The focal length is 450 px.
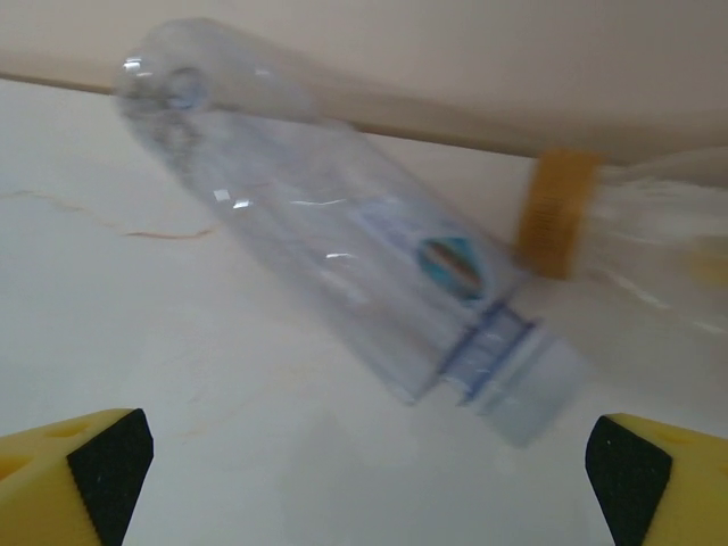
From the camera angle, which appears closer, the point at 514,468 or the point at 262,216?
the point at 514,468

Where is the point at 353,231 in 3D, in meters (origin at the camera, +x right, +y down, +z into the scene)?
(-0.003, -0.017, 0.179)

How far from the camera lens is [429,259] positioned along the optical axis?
170mm

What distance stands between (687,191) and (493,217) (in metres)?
0.07

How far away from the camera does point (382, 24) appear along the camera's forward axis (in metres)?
0.14

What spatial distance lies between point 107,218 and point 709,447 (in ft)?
0.73

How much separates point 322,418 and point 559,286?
9.7 cm

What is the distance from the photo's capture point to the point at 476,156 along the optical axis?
0.18m

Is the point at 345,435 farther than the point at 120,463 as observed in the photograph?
Yes

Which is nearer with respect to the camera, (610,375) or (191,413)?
(610,375)

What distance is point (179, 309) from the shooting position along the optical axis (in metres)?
0.18

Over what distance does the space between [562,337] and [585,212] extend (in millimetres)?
45

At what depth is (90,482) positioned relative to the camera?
0.08 meters

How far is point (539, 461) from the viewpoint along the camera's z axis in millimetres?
144

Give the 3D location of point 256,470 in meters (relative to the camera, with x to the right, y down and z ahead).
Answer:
(-0.037, 0.070, 0.158)

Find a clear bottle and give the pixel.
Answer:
(341, 250)

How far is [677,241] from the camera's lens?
156 mm

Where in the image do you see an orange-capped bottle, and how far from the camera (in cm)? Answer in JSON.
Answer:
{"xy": [557, 213], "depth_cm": 13.5}

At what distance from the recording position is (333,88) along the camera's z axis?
0.18 meters
